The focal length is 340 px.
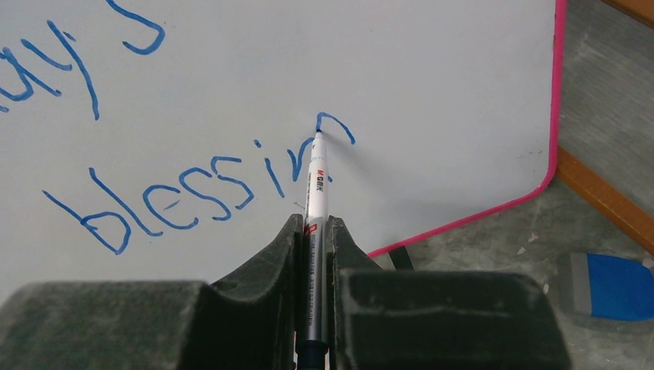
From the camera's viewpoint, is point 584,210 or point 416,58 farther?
point 584,210

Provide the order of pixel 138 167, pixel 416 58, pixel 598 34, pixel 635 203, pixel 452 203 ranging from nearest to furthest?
pixel 416 58 < pixel 138 167 < pixel 452 203 < pixel 635 203 < pixel 598 34

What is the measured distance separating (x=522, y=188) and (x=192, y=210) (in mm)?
208

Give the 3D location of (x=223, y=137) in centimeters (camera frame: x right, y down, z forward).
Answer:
(-6.0, -2.5, 18.2)

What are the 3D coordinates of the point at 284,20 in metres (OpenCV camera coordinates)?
(-0.023, -0.075, 0.153)

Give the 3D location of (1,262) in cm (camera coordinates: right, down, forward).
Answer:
(-22.1, 5.3, 22.1)

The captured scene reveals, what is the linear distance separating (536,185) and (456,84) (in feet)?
0.302

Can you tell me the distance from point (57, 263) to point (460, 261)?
0.292 meters

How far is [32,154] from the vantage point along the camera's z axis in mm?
182

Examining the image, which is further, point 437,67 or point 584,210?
point 584,210

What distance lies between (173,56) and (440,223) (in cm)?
18.4

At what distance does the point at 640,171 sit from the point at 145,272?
38.6cm

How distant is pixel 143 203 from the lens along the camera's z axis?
20.1cm

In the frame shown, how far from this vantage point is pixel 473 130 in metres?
0.188

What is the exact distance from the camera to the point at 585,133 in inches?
11.30

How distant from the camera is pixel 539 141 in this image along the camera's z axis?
193 mm

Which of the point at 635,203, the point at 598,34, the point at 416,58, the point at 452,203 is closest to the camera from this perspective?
the point at 416,58

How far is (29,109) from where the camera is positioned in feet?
0.556

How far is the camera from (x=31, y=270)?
0.226 meters

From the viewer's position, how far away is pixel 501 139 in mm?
192

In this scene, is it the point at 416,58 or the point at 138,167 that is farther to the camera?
the point at 138,167

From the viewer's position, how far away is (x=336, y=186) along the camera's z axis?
203 mm

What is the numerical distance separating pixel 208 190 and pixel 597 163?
0.998 ft
